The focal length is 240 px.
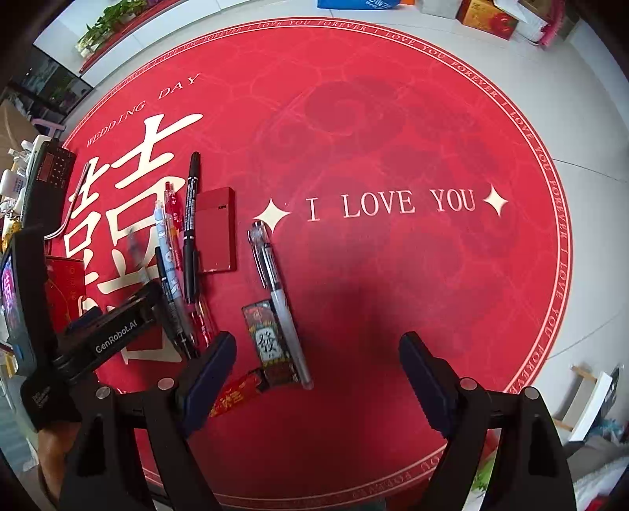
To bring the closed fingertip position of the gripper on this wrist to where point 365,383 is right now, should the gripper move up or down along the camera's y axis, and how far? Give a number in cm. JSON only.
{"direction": "down", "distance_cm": 5.1}

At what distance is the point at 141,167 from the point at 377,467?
38.8 centimetres

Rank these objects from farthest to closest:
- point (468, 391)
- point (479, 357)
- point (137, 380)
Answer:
point (137, 380), point (479, 357), point (468, 391)

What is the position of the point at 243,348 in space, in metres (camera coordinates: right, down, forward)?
(-0.058, 0.063, 0.178)

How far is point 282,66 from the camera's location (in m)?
0.190

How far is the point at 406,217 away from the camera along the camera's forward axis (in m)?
0.170

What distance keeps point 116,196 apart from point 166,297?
0.153m

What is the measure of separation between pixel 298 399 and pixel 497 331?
17.5 centimetres

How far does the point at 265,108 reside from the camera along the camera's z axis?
0.616 feet

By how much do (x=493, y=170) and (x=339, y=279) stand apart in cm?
17.4

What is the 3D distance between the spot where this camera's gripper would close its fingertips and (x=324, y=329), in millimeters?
44

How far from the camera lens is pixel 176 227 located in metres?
0.185

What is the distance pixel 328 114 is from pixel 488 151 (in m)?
0.153

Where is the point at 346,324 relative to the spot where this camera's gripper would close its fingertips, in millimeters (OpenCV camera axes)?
(20, 4, 42)

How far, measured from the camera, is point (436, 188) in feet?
0.554

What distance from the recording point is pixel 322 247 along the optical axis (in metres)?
0.175

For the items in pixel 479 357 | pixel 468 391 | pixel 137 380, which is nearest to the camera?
pixel 468 391

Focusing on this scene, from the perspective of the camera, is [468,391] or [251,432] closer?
[468,391]

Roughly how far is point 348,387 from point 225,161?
0.213 m

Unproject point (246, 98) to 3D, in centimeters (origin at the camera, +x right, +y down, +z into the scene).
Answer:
(-7.0, -16.9, 19.1)

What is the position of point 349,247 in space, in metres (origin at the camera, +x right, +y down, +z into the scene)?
(0.024, -0.015, 0.174)

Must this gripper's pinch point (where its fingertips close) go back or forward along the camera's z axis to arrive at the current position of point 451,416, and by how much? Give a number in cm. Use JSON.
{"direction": "back", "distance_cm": 7.0}

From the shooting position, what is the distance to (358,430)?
16.5 cm

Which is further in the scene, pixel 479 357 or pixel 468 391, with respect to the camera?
pixel 479 357

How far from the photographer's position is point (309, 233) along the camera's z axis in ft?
0.580

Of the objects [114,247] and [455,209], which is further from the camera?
[114,247]

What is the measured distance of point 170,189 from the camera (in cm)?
19.3
